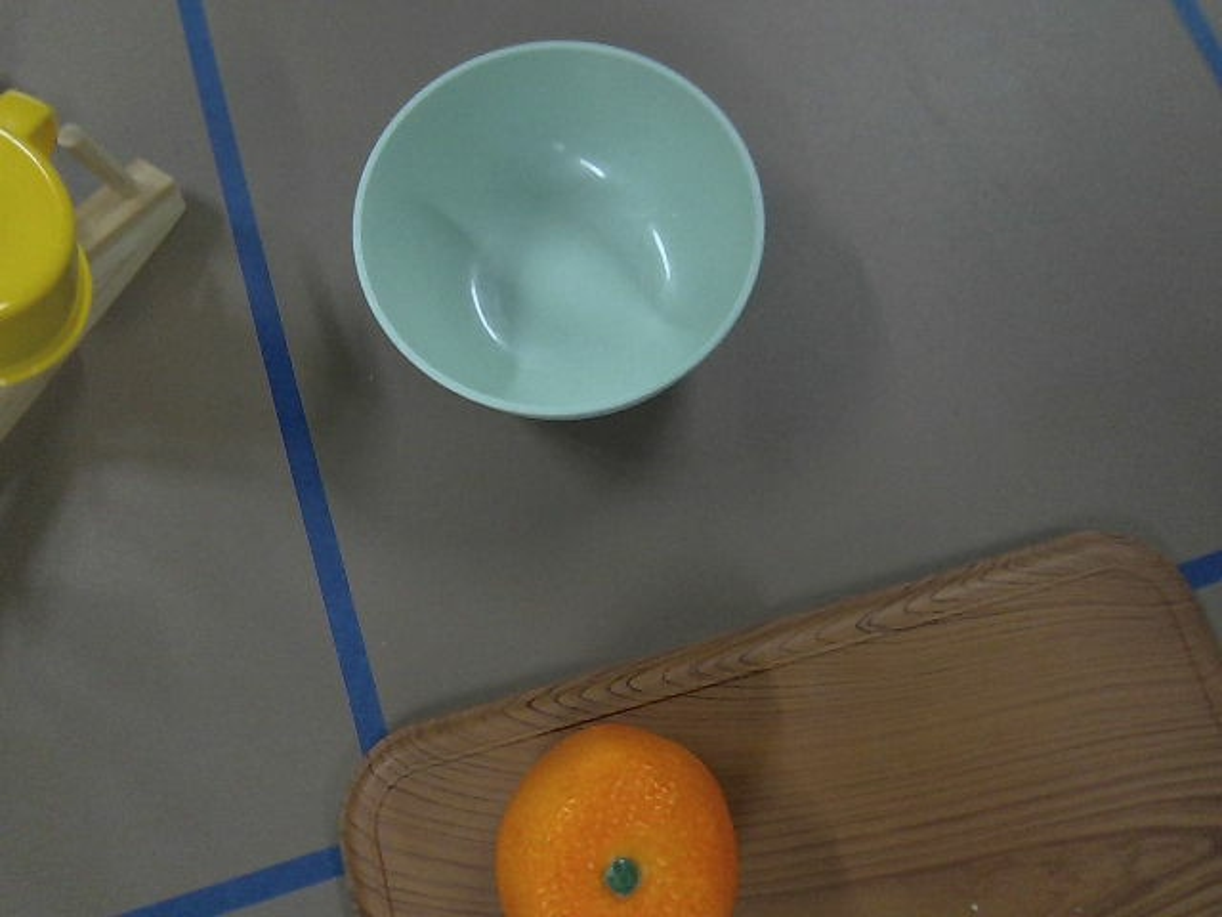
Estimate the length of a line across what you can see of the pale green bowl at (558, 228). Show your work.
Physical span ≈ 13.4 cm
Edges: (352, 230), (764, 230)
Span in the image = 764 − 352 = 412 px
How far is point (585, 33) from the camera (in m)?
0.37
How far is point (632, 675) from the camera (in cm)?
30.2
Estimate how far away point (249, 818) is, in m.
0.30
